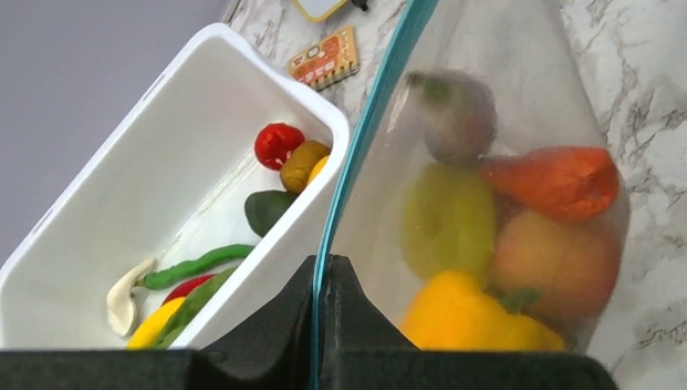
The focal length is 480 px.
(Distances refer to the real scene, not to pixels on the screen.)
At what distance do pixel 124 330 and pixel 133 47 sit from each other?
43.0 centimetres

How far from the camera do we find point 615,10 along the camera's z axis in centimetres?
44.9

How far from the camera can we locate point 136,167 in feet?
1.901

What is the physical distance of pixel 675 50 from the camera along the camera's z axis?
15.83 inches

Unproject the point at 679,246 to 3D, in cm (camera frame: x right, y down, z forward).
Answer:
(24.3, 3.7, 34.0)

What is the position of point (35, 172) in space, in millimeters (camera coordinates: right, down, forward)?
(-425, -31, 660)

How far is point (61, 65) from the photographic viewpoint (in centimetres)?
67.1

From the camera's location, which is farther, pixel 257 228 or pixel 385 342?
pixel 257 228

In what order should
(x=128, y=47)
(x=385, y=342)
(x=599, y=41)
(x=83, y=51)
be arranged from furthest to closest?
(x=128, y=47) > (x=83, y=51) > (x=599, y=41) > (x=385, y=342)

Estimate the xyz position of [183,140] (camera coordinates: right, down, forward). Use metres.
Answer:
(-0.197, -0.067, 0.590)

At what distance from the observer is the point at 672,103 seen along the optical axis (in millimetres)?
385

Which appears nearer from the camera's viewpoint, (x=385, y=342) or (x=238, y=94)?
(x=385, y=342)

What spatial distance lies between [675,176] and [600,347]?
143 millimetres

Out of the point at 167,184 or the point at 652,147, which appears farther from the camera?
the point at 167,184

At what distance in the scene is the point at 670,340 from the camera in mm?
320

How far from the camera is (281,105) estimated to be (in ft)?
1.963

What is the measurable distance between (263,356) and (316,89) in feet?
1.869

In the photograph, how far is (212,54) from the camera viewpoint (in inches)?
21.71

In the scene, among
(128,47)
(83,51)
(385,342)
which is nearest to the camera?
(385,342)

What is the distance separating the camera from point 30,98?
2.119 ft

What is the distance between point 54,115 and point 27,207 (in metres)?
0.133

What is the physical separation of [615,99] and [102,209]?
22.27 inches

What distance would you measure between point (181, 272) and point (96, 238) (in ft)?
0.383
